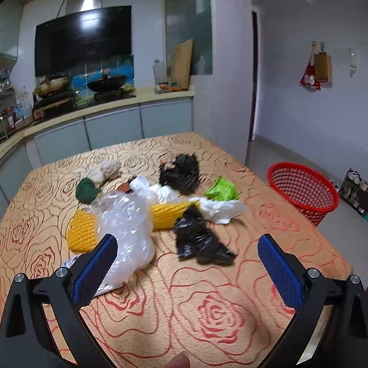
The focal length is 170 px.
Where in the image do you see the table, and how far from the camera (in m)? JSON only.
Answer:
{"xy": [215, 311], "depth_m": 0.151}

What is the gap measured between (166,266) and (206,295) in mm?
63

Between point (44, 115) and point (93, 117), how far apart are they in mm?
518

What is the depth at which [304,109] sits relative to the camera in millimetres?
1556

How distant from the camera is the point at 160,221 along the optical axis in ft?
0.780

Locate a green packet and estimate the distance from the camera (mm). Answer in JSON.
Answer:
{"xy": [222, 190], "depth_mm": 297}

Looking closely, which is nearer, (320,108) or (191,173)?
(191,173)

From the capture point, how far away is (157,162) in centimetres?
44.0

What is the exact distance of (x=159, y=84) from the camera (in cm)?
142.2

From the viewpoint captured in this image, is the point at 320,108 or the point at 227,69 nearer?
the point at 227,69

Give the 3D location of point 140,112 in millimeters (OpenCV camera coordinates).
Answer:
(-280, -460, 1034)

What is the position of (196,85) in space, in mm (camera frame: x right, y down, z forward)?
(80, -676, 1058)

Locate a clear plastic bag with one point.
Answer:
[127,226]

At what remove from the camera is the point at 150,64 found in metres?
1.326

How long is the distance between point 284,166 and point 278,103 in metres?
1.990

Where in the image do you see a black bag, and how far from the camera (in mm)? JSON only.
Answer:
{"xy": [198, 238], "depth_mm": 203}

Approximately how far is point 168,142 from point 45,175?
1.370ft

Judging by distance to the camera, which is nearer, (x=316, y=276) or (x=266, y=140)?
(x=316, y=276)

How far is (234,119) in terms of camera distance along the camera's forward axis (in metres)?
1.070

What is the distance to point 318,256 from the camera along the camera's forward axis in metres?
0.188

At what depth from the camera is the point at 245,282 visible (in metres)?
0.178
